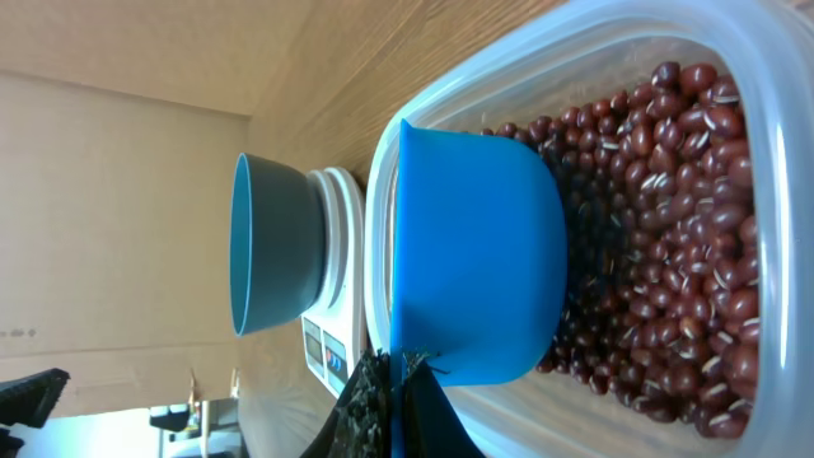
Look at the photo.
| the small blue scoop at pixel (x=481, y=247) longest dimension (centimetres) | 7.1 |
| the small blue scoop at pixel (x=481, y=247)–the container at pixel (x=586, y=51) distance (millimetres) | 55 |
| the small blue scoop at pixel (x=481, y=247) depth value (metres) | 0.106 |
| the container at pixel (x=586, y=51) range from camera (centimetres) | 10.1 |
